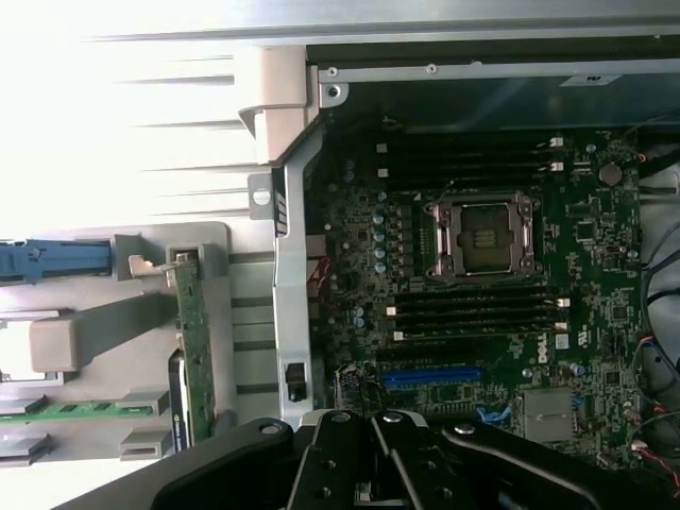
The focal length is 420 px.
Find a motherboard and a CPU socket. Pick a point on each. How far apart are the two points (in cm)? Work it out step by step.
Motherboard: pixel (473, 287), depth ~ 36.1 cm
CPU socket: pixel (485, 231), depth ~ 35.9 cm
Difference across the image ~ 4.9 cm
Depth difference = 36.1 - 35.9 = 0.2 cm
Total distance = sqrt(difference across the image**2 + depth difference**2) = sqrt(4.9**2 + 0.2**2) = 4.9 cm
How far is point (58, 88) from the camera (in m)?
0.367
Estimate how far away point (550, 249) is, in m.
0.365
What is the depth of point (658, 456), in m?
0.366
